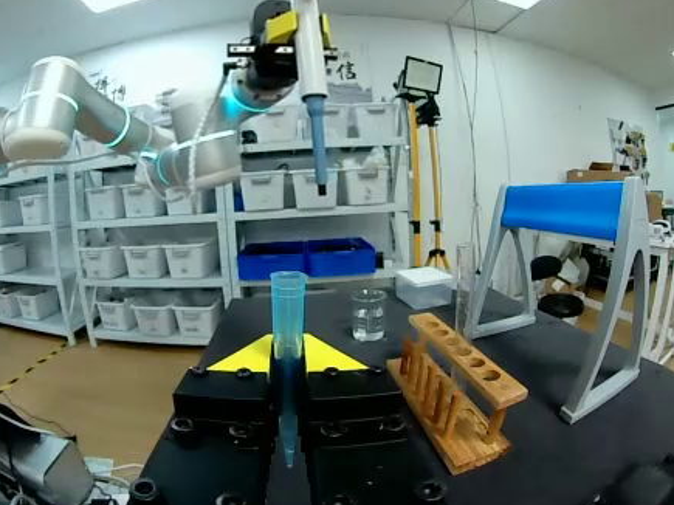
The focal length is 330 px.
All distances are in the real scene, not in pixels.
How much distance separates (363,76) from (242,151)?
4.161ft

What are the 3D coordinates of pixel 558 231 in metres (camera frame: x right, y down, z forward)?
(0.308, -0.019, 0.375)

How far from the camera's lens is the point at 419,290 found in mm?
726

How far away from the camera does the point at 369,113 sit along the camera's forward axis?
193.8 centimetres

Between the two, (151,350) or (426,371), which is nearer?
(426,371)

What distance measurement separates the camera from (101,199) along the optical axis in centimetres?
182.6

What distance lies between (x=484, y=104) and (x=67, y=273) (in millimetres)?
3893

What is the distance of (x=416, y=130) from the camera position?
73.94 inches

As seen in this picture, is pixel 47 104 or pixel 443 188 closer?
pixel 47 104

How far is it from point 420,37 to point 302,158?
1590 millimetres

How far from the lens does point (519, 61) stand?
257.5 centimetres

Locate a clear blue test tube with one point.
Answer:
[287, 313]

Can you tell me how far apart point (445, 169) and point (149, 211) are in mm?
2307

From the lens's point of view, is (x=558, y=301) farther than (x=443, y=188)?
No

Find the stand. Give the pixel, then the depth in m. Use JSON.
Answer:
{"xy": [563, 211], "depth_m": 0.368}

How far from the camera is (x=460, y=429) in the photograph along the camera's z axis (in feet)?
0.987

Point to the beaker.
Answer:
[369,313]

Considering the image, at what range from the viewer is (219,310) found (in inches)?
82.44

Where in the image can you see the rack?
(462, 386)

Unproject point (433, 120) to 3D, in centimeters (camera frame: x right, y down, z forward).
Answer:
(68.5, -88.5, 205.4)

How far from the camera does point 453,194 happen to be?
2627mm
